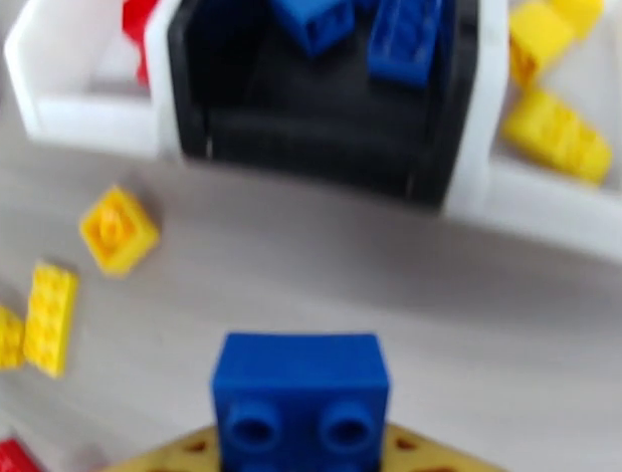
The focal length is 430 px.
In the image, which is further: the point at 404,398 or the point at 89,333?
the point at 89,333

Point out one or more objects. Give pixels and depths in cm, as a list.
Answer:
- black tray (307, 145): 16.8 cm
- blue brick (299, 399): 6.5 cm
- loose legos (45, 315): 21.4 cm

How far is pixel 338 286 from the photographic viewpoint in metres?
0.20

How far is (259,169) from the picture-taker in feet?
0.60

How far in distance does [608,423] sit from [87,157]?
0.35 metres

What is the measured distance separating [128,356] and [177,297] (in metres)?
0.05

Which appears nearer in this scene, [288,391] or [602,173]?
[288,391]

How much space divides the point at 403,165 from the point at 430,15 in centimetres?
9.3

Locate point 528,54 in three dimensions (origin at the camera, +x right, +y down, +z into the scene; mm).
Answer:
(108, -89, 171)

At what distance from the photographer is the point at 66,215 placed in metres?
0.23

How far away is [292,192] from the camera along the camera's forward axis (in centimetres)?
21.0

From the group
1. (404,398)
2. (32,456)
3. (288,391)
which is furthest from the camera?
(32,456)

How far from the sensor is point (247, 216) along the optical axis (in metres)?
0.21

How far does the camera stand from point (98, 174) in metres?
0.23

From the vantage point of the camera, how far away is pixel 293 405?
65mm

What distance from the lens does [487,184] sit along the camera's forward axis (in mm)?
154

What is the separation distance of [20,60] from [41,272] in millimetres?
130

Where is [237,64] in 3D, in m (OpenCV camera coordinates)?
(-0.037, -0.087, 0.198)
